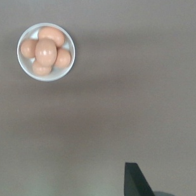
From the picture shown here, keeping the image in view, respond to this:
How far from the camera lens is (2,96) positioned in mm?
563

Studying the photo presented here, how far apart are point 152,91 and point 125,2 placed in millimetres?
214

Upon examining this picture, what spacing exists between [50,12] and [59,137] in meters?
0.30

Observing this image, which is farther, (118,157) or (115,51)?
(118,157)

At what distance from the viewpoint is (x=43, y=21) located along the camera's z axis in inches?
20.00

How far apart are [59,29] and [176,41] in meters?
0.26

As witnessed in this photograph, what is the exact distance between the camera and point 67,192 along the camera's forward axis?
690 mm

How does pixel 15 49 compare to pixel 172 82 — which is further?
pixel 172 82

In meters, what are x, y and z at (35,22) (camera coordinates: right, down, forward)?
(-0.134, -0.162, 0.507)

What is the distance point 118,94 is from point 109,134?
0.357ft

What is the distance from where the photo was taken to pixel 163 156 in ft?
2.20

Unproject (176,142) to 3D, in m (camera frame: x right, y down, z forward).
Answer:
(0.197, 0.111, 0.658)

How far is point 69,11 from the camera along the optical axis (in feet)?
1.66

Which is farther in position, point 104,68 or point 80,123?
point 80,123

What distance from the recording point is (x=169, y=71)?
58.2 centimetres

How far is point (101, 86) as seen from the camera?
0.58 metres

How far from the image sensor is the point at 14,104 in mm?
576
